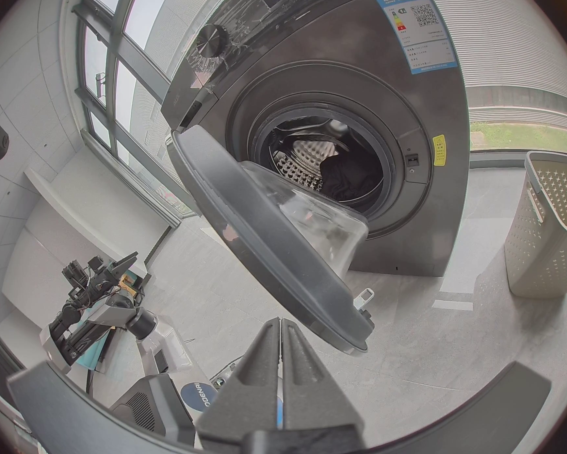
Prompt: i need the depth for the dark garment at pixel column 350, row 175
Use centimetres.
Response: Roughly 46.6cm.

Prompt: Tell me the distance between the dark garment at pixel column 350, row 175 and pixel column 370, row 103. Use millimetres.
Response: Roughly 280mm.

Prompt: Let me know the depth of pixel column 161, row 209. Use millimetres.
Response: Roughly 2823mm.

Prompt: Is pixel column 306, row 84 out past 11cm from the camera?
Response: Yes.

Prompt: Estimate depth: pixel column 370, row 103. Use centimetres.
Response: Roughly 19.6cm.

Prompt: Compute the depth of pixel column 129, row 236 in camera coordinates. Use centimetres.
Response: Roughly 252.7cm.

